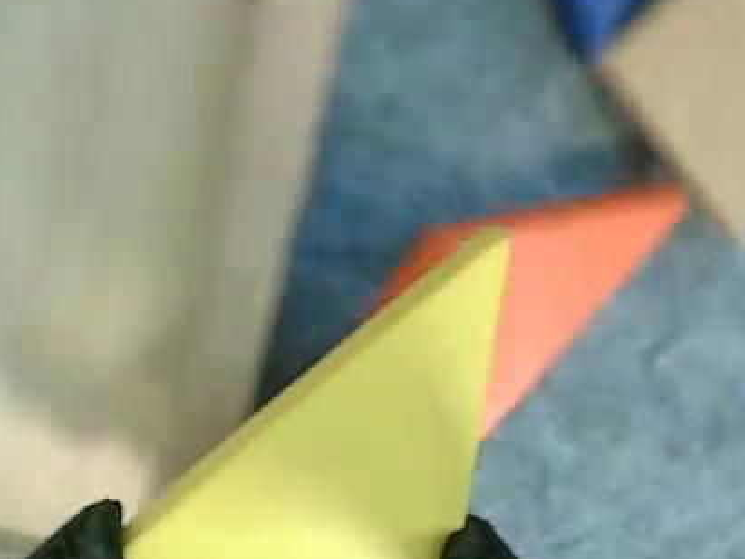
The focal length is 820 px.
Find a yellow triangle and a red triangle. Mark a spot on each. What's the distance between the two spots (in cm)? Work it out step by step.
Yellow triangle: at (292, 550), depth ~ 11.0 cm
Red triangle: at (577, 247), depth ~ 11.6 cm
Difference across the image ~ 5.8 cm
Depth difference = 11.6 - 11.0 = 0.6 cm
Total distance = sqrt(difference across the image**2 + depth difference**2) = sqrt(5.8**2 + 0.6**2) = 5.8 cm
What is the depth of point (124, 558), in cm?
10.8
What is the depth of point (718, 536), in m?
0.144
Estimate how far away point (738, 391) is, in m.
0.133
